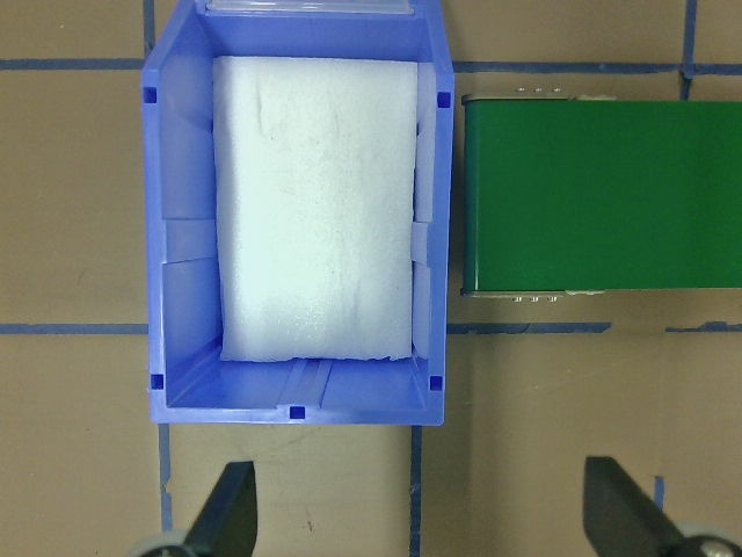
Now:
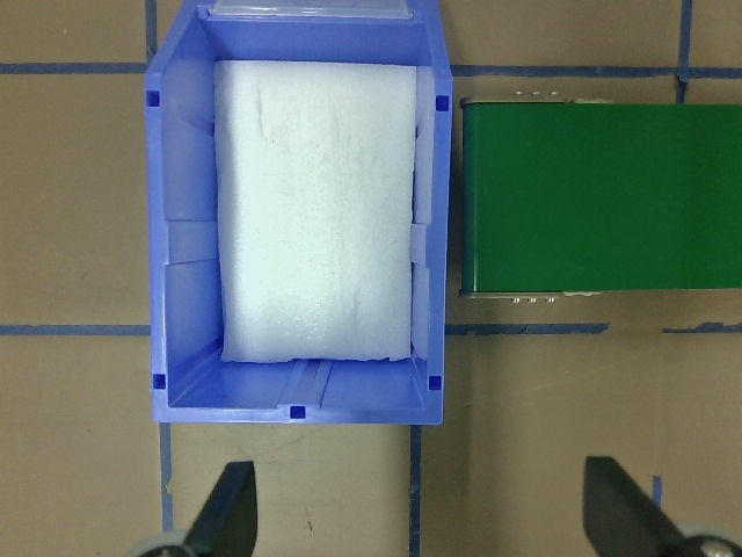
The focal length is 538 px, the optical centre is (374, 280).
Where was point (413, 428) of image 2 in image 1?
[414, 428]
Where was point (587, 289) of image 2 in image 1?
[589, 288]
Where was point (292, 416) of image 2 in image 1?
[292, 416]
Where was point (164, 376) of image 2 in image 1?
[162, 376]
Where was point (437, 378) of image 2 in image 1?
[438, 378]
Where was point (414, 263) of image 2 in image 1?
[415, 262]
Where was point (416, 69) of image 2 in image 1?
[417, 65]
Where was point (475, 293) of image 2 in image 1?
[477, 291]
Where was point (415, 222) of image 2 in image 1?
[416, 220]
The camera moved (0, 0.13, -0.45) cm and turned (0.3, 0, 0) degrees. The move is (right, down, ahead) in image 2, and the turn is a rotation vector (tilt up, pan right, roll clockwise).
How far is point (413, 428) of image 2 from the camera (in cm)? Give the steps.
In image 1: (414, 428)
Lens distortion: small
Without the rotation = (414, 428) rotated by (-0.3, 0, 0) degrees = (414, 431)
Parallax in y = 431 - 428 = 3 px, too small to triangulate
Depth ≈ 51.2 cm
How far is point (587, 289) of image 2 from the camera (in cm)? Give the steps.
In image 1: (589, 288)
Lens distortion: small
Without the rotation = (589, 288) rotated by (-0.3, 0, 0) degrees = (589, 291)
Parallax in x = 589 - 587 = 2 px, too small to triangulate
Depth ≈ 43.0 cm
